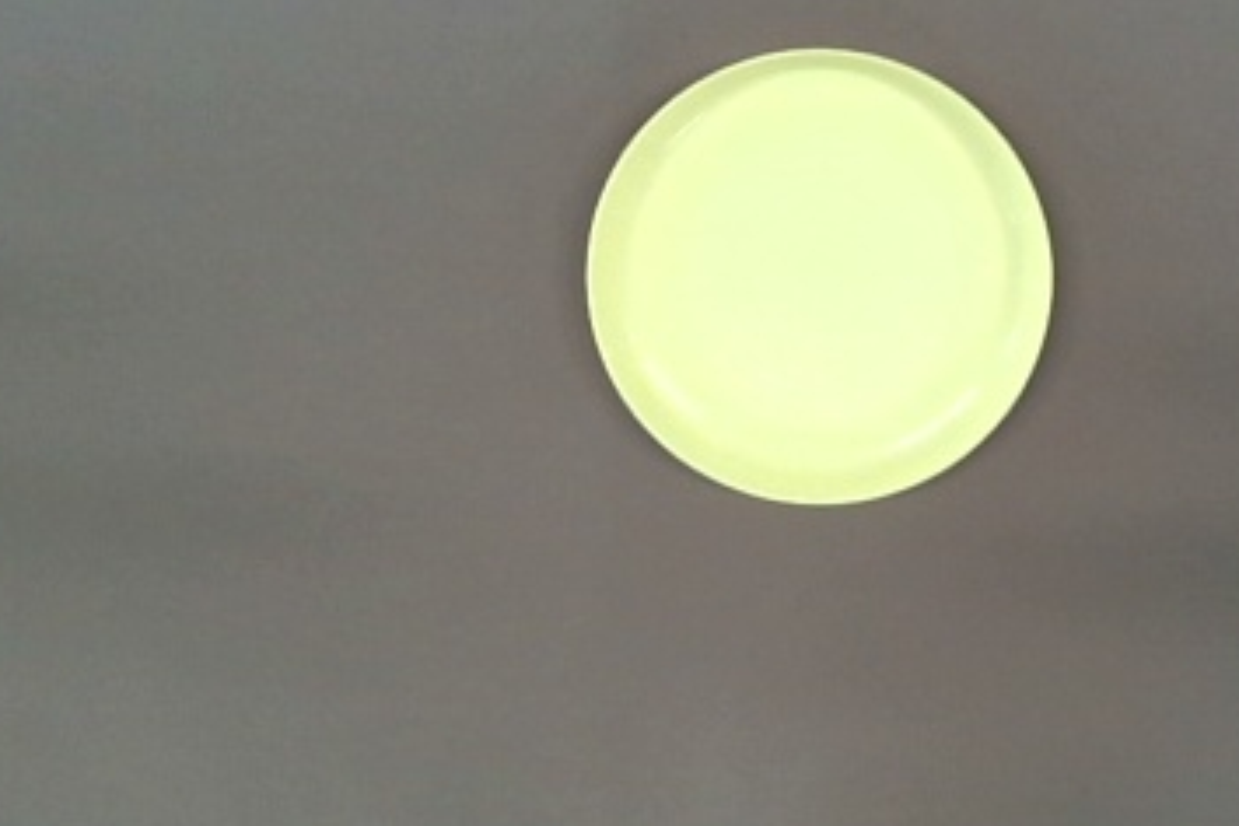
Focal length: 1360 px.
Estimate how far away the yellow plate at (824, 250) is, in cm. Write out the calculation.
Actual size ≈ 18.6 cm
Opposite edges: (589, 276), (1051, 276)
Apparent size = 1051 − 589 = 462 px
Distance from the camera = focal length × actual size / apparent size = 1360 × 18.6 / 462 = 54.8 cm
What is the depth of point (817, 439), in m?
0.572
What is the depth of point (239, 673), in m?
0.622
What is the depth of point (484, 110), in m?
0.542
